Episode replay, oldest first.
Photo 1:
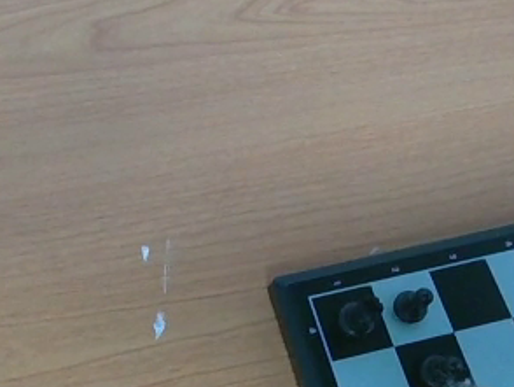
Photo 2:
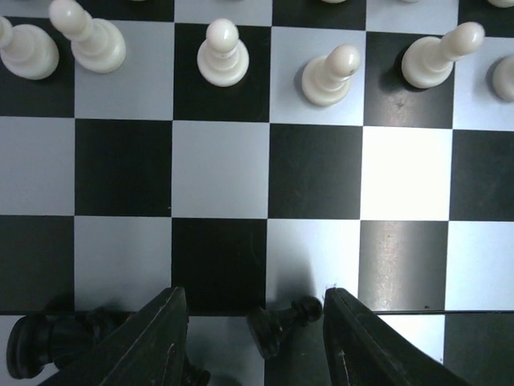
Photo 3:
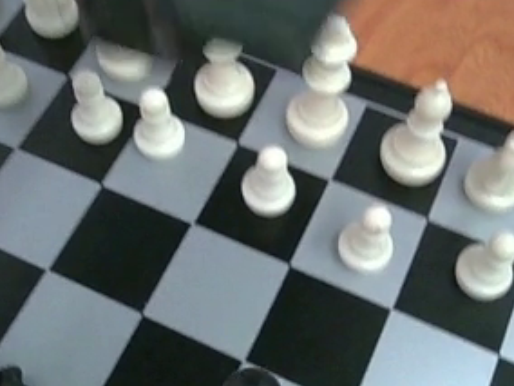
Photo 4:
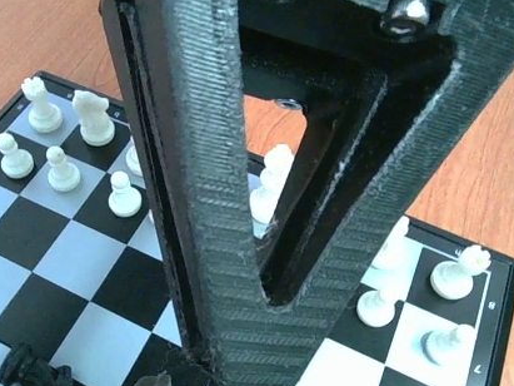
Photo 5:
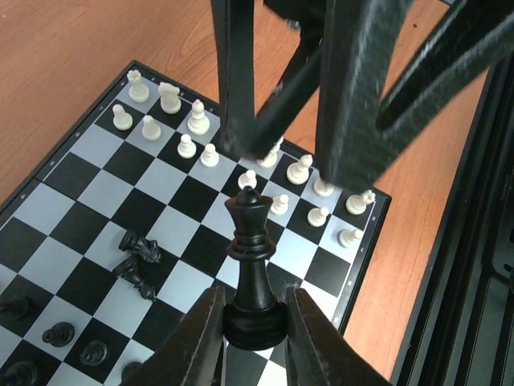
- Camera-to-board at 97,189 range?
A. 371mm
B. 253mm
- B
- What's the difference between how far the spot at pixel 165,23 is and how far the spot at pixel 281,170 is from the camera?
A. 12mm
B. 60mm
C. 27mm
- B
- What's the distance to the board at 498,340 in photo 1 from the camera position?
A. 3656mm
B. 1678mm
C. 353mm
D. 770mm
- C
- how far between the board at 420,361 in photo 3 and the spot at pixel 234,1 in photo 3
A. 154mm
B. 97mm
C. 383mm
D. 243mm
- A
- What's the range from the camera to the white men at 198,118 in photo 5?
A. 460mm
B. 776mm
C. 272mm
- C
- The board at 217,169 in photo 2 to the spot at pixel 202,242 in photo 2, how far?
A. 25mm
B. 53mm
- A
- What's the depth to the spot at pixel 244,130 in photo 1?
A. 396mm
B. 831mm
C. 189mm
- A
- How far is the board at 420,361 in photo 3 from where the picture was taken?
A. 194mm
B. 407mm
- A
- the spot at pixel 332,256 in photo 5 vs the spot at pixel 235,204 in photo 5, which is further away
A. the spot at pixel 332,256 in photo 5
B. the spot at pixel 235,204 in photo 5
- A
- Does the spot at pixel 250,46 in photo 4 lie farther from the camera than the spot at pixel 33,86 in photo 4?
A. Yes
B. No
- B
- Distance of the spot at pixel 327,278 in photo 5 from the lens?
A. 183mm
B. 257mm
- B
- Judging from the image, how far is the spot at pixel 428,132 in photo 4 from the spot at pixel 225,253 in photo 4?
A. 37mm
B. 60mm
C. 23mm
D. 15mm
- A
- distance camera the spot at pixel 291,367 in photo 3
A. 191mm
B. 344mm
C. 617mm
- A
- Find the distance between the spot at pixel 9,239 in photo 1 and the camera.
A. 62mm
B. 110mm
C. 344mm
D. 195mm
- C
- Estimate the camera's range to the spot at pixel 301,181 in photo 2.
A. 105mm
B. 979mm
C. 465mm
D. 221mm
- A
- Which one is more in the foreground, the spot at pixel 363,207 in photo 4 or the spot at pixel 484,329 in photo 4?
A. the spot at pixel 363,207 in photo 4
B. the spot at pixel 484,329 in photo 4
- A
